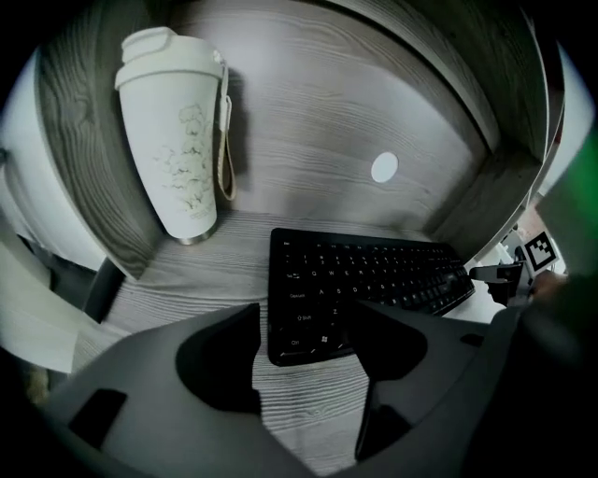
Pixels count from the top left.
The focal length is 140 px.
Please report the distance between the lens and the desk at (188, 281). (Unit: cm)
Around 11.7 cm.
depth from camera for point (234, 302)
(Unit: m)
Looks like 0.118 m.
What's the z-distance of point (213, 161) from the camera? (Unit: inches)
4.9 in.
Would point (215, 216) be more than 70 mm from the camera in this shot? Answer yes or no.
Yes.
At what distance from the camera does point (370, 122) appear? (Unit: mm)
It's about 134 mm away.
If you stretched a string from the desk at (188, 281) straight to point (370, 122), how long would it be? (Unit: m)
That's roughly 0.273 m.
